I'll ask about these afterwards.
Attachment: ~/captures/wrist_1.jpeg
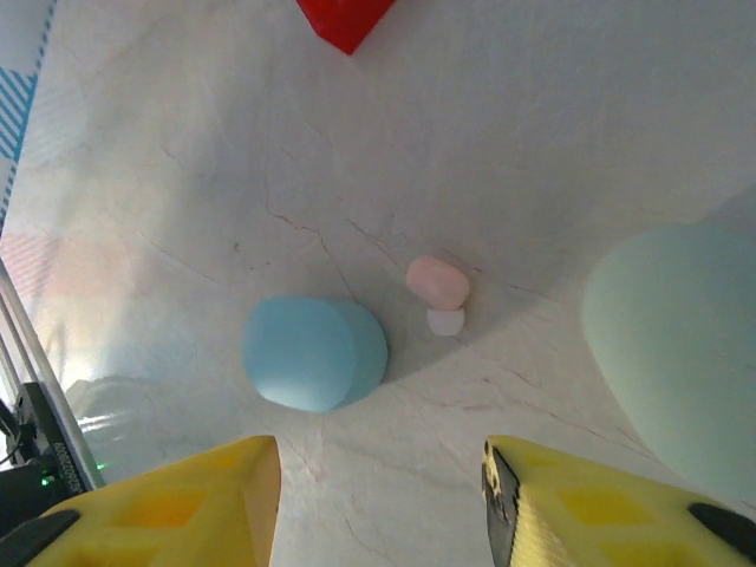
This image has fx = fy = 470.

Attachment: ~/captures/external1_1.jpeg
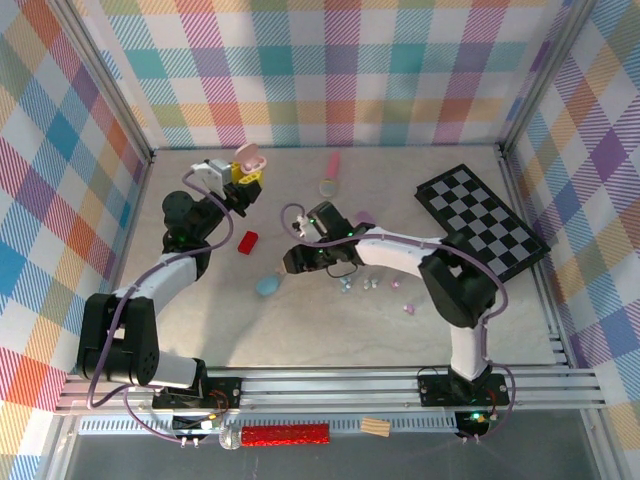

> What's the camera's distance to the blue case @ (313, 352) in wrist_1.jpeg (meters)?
0.160 m
